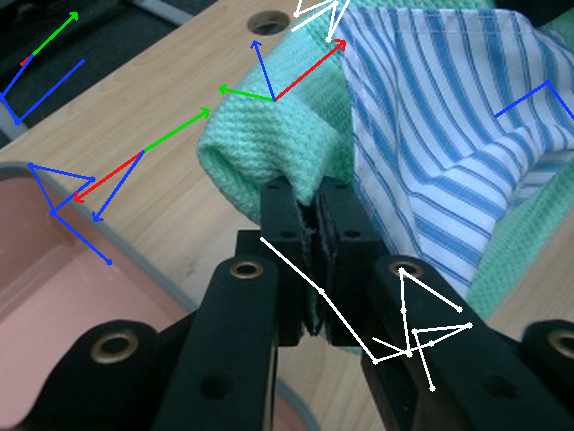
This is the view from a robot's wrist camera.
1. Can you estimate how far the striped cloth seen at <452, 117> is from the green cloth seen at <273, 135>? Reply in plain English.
distance from the green cloth seen at <273, 135> to the striped cloth seen at <452, 117> is roughly 6.4 cm
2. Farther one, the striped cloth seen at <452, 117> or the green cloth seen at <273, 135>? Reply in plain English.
Depth comparison of the striped cloth seen at <452, 117> and the green cloth seen at <273, 135>: the farther is the striped cloth.
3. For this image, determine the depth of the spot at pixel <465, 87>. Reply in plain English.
The image puts the spot at pixel <465, 87> at a depth of 12.8 cm.
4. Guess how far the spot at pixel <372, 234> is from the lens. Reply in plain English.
From the look of it, the spot at pixel <372, 234> is 8.3 cm from the camera.
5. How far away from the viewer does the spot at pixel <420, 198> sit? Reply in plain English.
The distance from the camera to the spot at pixel <420, 198> comes out to 12.2 cm.
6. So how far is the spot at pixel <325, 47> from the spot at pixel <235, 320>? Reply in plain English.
The actual distance between the spot at pixel <325, 47> and the spot at pixel <235, 320> is close to 9.5 cm.
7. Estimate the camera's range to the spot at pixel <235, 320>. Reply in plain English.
Seen from the camera, the spot at pixel <235, 320> lies at a depth of 6.1 cm.
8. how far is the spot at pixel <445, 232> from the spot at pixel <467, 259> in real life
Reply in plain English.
Taking depth into account, the spot at pixel <467, 259> and the spot at pixel <445, 232> are 1.0 cm apart.
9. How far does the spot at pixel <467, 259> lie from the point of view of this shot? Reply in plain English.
From the look of it, the spot at pixel <467, 259> is 11.0 cm from the camera.
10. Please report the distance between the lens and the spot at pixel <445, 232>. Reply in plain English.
In this image, the depth of the spot at pixel <445, 232> is roughly 11.5 cm.
